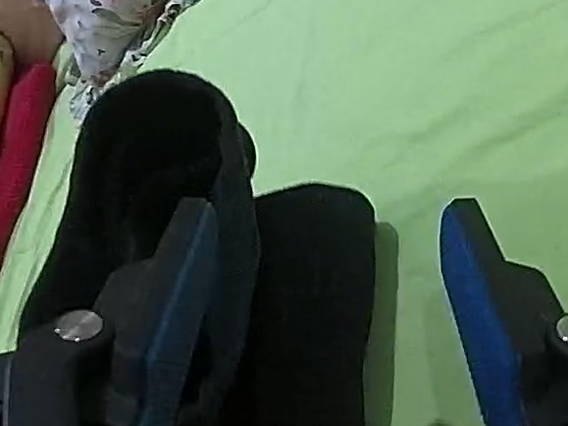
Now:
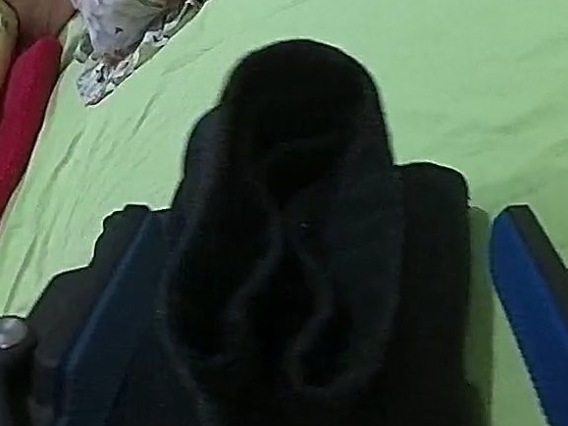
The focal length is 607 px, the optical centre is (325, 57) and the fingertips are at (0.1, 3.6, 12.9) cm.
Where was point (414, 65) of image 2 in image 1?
[347, 72]
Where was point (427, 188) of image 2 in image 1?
[313, 211]
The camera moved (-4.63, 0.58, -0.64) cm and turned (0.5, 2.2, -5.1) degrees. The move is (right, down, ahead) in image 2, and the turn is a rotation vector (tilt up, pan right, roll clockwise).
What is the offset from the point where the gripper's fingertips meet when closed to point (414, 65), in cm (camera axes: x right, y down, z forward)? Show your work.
Same point in image 1: (347, 72)
Lens distortion: small
Corrected for the turn = (347, 72) rotated by (-0.5, -2.2, 5.1) degrees = (322, 78)
Shift in x = 322 − 414 = -92 px
Pixels from centre = 322 − 325 = -3 px
Depth = (focal length × move right − pixels from centre × move ahead) / shift = (607 × (-4.63) − (-3) × (-0.64)) / (-92) = (-2810.41 − 1.92) / (-92) = -2812.33 / (-92) = 30.6 cm
Right of the camera = (x − centre x) × depth / focal length = (414 − 325) × 30.6 / 607 = 4.5 cm
Down from the camera = (y − centre y) × depth / focal length = (65 − 57) × 30.6 / 607 = 0.4 cm
Offset = (right, down, depth) − fingertips = (4.5, 0.4, 30.6) − (0.1, 3.6, 12.9) = (4.4, -3.2, 17.7) cm
Would the fingertips close on that exact spot? no
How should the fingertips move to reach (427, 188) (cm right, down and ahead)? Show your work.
Same point in image 1: (313, 211)
Lens distortion: small
Corrected for the turn = (313, 211) rotated by (-0.5, -2.2, 5.1) degrees = (276, 214)
Shift in x = 276 − 427 = -151 px
Pixels from centre = 276 − 325 = -49 px
Depth = (focal length × move right − pixels from centre × move ahead) / shift = (607 × (-4.63) − (-49) × (-0.64)) / (-151) = (-2810.41 − 31.36) / (-151) = -2841.77 / (-151) = 18.8 cm
Right of the camera = (x − centre x) × depth / focal length = (427 − 325) × 18.8 / 607 = 3.2 cm
Down from the camera = (y − centre y) × depth / focal length = (188 − 57) × 18.8 / 607 = 4.1 cm
Offset = (right, down, depth) − fingertips = (3.2, 4.1, 18.8) − (0.1, 3.6, 12.9) = (3.1, 0.5, 5.9) cm
Would the fingertips close on that exact spot? no
